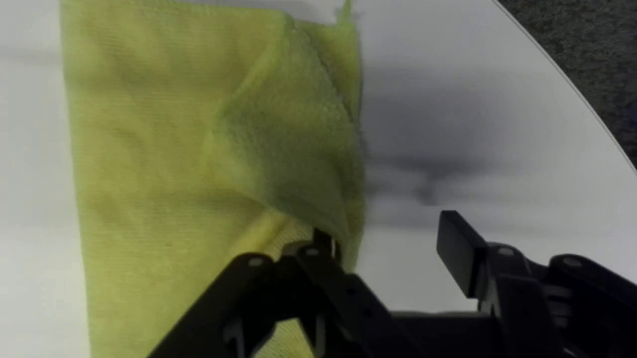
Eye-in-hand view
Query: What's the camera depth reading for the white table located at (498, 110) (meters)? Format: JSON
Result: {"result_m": 0.185}
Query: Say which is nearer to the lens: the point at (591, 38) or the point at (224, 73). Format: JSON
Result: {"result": "point at (224, 73)"}
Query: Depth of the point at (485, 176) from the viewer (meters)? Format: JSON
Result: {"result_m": 0.195}
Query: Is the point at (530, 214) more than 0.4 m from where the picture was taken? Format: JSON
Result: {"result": false}
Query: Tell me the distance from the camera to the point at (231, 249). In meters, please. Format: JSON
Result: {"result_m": 0.167}
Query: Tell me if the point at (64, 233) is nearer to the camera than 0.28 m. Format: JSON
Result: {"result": true}
